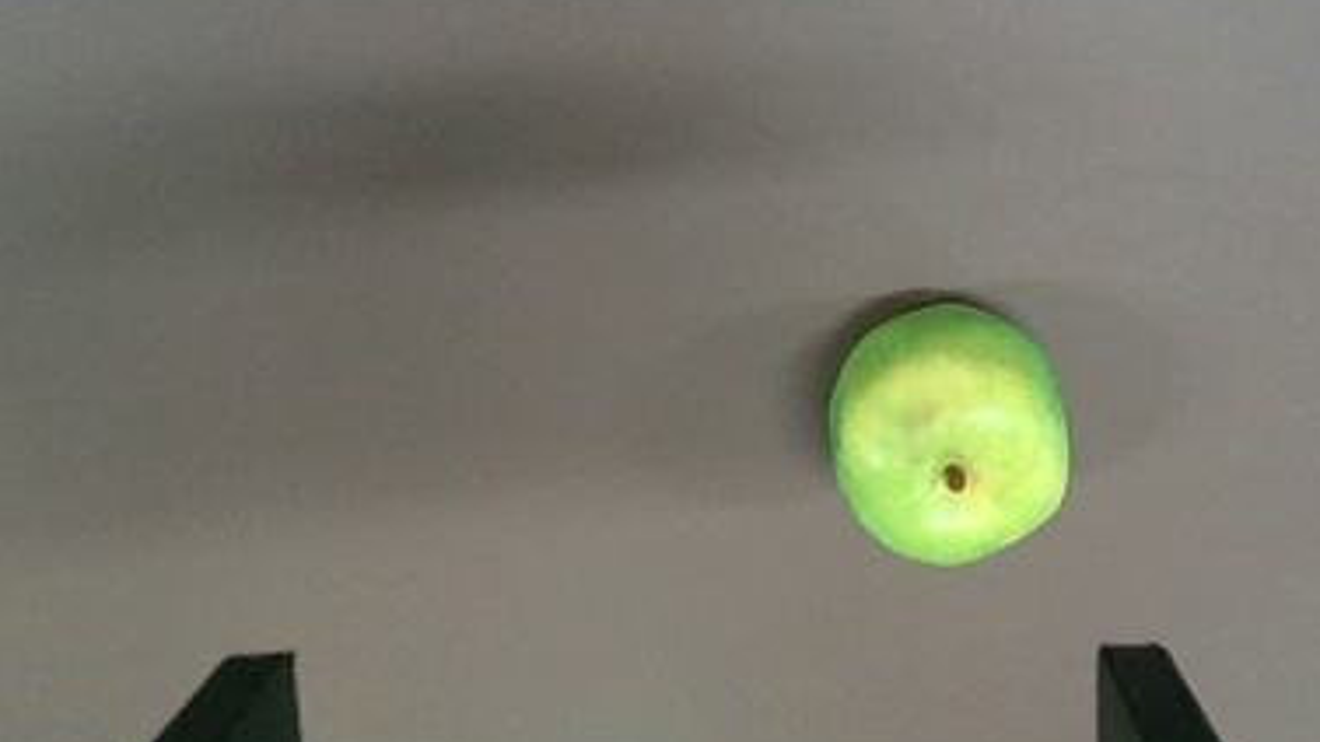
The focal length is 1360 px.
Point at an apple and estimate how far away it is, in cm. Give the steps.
Location: (947, 421)
Edge pixels: (908, 314), (988, 553)
Size in the image = sqrt((988 - 908)^2 + (553 - 314)^2) = 252 px
True size ≈ 8.0 cm
Distance = focal length * true size / size in the image = 1360 * 8.0 / 252 = 43.2 cm
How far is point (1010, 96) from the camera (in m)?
0.44
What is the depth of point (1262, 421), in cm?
49.8
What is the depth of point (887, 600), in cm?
52.9
